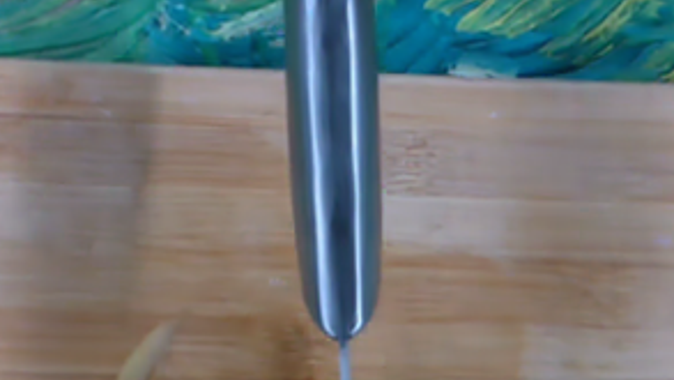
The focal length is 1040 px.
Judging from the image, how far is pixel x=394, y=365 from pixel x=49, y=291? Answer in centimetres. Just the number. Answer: 11
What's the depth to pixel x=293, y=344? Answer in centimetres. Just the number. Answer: 33
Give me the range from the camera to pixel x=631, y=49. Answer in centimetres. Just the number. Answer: 35
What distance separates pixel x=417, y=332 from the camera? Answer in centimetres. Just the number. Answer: 33
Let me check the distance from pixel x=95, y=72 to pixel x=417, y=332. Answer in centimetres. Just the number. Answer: 13
